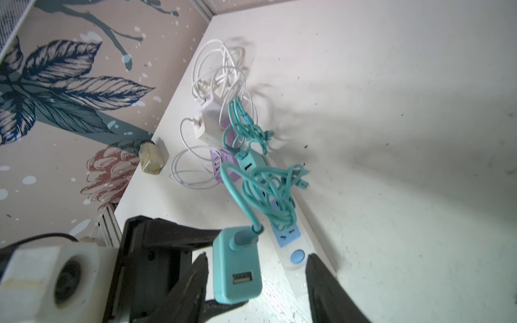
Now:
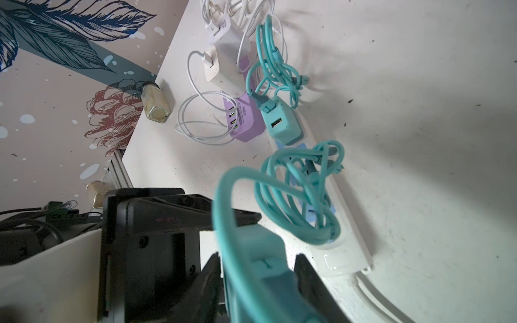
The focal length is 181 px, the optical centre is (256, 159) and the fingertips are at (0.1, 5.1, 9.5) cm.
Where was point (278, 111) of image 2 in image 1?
[249, 158]
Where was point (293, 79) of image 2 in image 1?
[260, 134]
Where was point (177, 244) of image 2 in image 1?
[173, 265]
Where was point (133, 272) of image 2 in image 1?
[140, 280]
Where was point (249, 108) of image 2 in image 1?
[230, 156]
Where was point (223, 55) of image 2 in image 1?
[209, 118]
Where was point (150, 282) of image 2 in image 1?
[151, 291]
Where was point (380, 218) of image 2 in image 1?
[338, 237]
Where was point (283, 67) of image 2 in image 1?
[250, 127]
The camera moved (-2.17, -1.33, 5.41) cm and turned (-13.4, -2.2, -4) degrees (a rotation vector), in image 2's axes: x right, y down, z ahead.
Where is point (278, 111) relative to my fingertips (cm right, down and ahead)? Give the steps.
In image 1: (249, 158)
Lens distortion: small
Corrected for the turn = (249, 158) rotated by (13.4, 2.2, 4) degrees = (257, 115)
Shift in x = 257 - 278 = -21 px
Pixels from centre = 257 - 256 = 1 px
Depth = (focal length * move right - pixels from centre * move ahead) / shift = (181 * (-2.17) - 1 * 5.41) / (-21) = (-392.77 - 5.41) / (-21) = -398.18 / (-21) = 19.0 cm
Right of the camera ≈ 2.2 cm
Down from the camera ≈ -4.7 cm
From the fingertips = (right, down, depth) - fingertips = (2.2, -4.7, 19.0) - (0.1, 5.1, 9.5) = (2.1, -9.8, 9.5) cm
Is that point where the fingertips would close? no
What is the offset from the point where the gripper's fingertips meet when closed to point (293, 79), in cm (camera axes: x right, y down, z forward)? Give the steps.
In image 1: (260, 134)
Lens distortion: small
Corrected for the turn = (260, 134) rotated by (13.4, 2.2, 4) degrees = (271, 89)
Shift in x = 271 - 293 = -22 px
Pixels from centre = 271 - 256 = 15 px
Depth = (focal length * move right - pixels from centre * move ahead) / shift = (181 * (-2.17) - 15 * 5.41) / (-22) = (-392.77 - 81.15) / (-22) = -473.92 / (-22) = 21.5 cm
Right of the camera ≈ 4.4 cm
Down from the camera ≈ -8.8 cm
From the fingertips = (right, down, depth) - fingertips = (4.4, -8.8, 21.5) - (0.1, 5.1, 9.5) = (4.3, -13.9, 12.0) cm
Is that point where the fingertips would close? no
